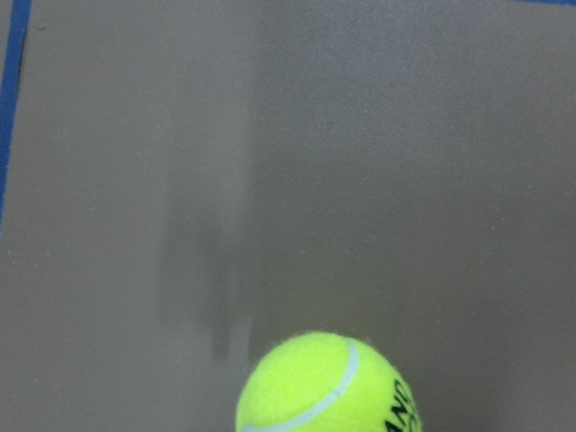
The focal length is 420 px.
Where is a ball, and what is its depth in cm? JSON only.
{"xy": [322, 382], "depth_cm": 14.7}
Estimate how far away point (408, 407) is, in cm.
15.2
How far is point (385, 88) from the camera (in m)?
0.191
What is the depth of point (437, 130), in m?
0.189
